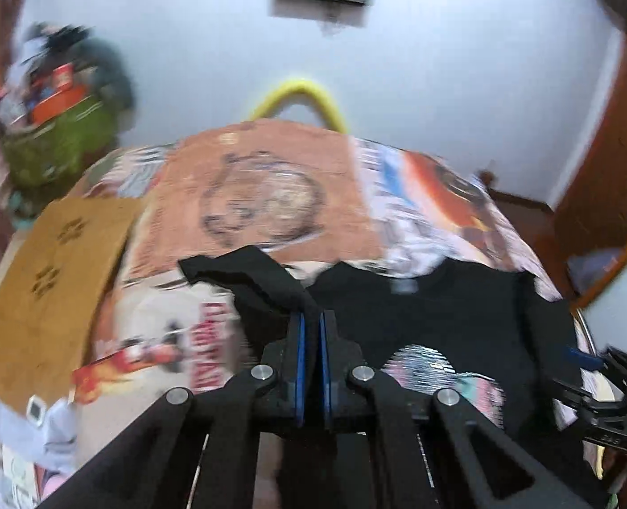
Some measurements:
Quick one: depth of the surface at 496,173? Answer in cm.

about 147.5 centimetres

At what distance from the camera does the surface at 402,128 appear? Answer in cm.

about 126.9 centimetres

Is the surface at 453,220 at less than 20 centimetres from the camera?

no

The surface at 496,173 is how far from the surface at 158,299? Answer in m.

about 1.934 metres

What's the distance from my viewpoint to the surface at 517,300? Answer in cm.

about 31.2 centimetres

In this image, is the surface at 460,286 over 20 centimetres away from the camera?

yes

